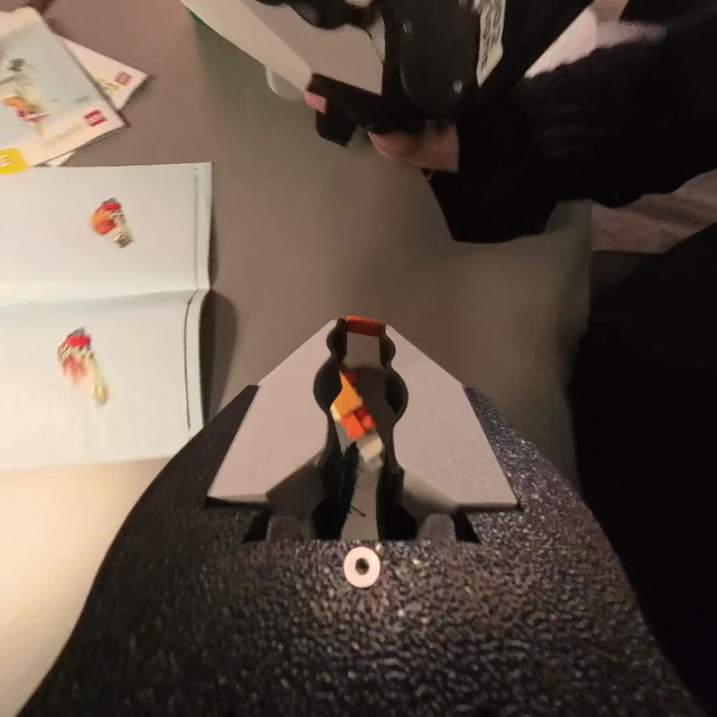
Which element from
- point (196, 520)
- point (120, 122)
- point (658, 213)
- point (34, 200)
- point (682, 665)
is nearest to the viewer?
point (196, 520)

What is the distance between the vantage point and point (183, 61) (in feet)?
0.994

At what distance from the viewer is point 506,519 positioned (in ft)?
0.199

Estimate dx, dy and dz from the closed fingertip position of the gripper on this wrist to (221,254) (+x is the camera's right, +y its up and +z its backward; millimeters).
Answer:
(-112, 70, -94)

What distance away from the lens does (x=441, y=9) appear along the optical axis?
0.164 meters

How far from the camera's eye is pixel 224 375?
219mm

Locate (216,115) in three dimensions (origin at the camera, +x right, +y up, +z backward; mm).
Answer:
(-135, 231, -286)

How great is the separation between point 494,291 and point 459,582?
9.59 inches

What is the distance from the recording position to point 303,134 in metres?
0.287

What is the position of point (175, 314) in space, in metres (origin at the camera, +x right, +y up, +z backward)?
(-0.129, 0.031, -0.212)

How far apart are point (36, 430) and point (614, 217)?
2.297 ft

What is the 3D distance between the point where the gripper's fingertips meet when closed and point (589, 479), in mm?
199

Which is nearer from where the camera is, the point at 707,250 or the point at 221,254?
the point at 707,250

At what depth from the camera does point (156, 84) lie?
0.292 m

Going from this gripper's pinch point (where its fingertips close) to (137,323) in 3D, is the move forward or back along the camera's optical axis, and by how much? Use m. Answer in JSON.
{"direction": "forward", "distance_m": 0.055}

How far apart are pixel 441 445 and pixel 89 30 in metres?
0.519

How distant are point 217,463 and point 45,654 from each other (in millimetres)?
225

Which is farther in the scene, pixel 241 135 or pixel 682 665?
pixel 241 135

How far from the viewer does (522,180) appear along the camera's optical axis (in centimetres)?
22.8

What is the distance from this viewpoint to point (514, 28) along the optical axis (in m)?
0.144

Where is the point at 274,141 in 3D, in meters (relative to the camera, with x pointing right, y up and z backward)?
(-0.079, 0.203, -0.282)

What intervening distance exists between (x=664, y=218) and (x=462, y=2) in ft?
3.874

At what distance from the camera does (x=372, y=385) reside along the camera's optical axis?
223mm

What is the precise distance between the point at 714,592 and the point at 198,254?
37.7 centimetres

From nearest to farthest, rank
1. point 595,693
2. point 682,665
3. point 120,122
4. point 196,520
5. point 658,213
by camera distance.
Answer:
point 595,693 → point 196,520 → point 682,665 → point 120,122 → point 658,213

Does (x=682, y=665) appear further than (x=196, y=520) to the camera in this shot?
Yes

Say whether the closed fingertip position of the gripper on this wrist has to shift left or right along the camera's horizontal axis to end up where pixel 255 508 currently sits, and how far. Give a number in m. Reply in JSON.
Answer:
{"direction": "left", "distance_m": 0.022}
